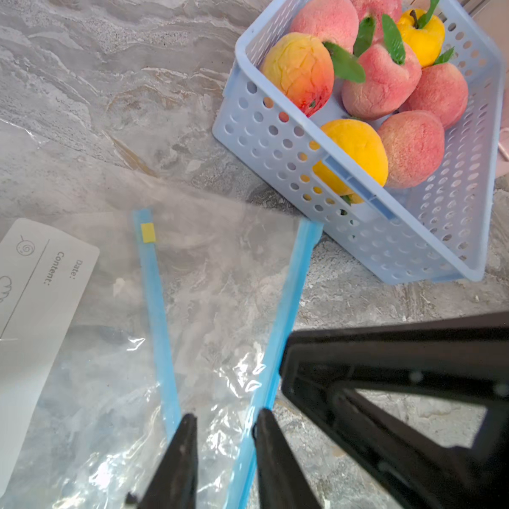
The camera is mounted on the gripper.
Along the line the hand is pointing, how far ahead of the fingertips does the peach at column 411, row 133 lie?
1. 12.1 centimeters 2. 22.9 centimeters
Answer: 2. 22.9 centimeters
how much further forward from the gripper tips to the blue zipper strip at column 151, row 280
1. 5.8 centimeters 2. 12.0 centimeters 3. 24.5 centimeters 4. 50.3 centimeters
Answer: 2. 12.0 centimeters
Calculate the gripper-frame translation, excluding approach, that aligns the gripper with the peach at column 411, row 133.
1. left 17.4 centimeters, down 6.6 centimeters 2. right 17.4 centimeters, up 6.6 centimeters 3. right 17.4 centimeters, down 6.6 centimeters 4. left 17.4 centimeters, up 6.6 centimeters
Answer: 2. right 17.4 centimeters, up 6.6 centimeters
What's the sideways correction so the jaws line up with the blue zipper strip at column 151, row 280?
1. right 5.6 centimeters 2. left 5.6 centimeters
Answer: 2. left 5.6 centimeters
